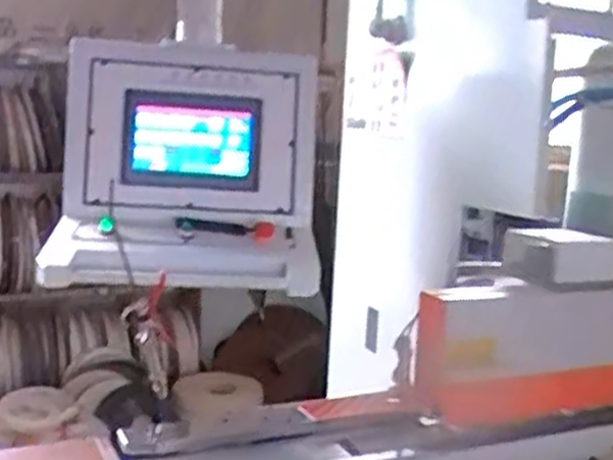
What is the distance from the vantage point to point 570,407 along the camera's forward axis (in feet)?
4.590

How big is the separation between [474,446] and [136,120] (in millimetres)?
853

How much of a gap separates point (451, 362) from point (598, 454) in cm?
33.7

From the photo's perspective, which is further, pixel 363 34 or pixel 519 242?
pixel 363 34

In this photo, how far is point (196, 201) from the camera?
156.9cm

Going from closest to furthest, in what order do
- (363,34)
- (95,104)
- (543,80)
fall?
(543,80), (95,104), (363,34)

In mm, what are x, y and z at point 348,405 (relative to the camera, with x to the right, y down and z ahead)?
(68, 284, 1302)

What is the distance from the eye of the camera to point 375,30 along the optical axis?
1715 millimetres

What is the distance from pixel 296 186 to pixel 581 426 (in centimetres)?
69.8

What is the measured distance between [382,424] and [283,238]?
1.323ft

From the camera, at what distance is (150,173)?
1.568 m

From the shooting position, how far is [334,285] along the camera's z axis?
2.117 metres

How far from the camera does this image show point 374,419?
1.328 metres

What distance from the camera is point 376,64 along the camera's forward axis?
5.611 ft

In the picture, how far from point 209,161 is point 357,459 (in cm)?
63.1

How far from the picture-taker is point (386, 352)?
6.135 feet

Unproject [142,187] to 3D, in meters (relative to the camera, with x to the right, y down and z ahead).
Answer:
(-0.311, -0.081, 1.544)

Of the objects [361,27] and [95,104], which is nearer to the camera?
[95,104]

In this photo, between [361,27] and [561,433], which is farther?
[361,27]

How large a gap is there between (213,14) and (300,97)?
0.229 meters

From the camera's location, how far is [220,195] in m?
1.587

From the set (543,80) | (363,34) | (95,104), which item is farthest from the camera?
(363,34)

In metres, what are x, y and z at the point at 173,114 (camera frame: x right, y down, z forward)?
(-0.251, -0.219, 1.540)
